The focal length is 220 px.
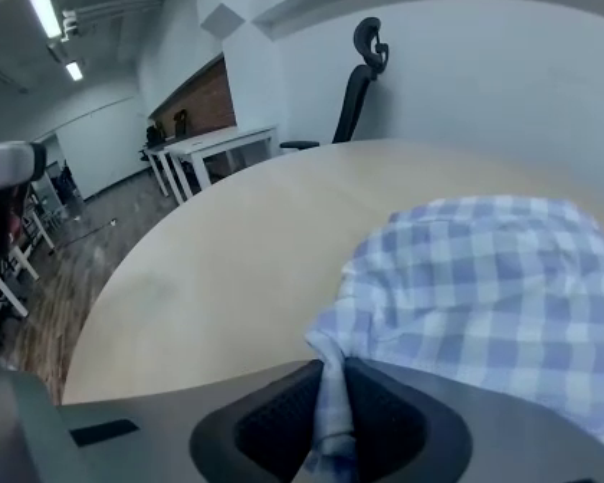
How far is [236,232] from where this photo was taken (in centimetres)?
26.6

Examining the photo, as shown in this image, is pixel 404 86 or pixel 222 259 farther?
pixel 404 86

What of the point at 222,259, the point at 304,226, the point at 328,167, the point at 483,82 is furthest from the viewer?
the point at 483,82

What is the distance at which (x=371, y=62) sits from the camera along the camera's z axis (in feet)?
2.17

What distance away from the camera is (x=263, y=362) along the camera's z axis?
0.13 meters

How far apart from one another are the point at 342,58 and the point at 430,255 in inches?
50.61

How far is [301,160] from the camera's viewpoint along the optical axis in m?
0.52

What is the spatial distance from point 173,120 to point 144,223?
7.513 ft

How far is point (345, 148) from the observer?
0.56 meters

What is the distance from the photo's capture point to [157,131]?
451.3 centimetres

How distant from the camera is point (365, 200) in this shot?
0.28 meters

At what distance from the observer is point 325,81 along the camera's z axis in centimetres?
109.7

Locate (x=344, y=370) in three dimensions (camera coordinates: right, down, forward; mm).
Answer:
(20, 65, 98)

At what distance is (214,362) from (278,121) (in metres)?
1.66

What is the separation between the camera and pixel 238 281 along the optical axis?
0.20 meters

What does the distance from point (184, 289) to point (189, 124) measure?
374.1cm

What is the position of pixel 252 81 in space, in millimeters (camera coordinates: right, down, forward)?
(-375, -1116, 1351)

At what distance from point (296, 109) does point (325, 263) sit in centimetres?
147.9

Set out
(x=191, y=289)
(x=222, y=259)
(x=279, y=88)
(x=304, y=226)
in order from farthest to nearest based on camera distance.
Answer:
(x=279, y=88) > (x=304, y=226) > (x=222, y=259) > (x=191, y=289)

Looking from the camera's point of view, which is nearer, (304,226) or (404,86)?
(304,226)

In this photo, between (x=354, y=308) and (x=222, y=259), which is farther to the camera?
(x=222, y=259)

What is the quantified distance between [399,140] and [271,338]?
2.236ft

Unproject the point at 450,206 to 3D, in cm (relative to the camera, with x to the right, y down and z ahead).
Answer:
(10.0, -2.5, 12.7)
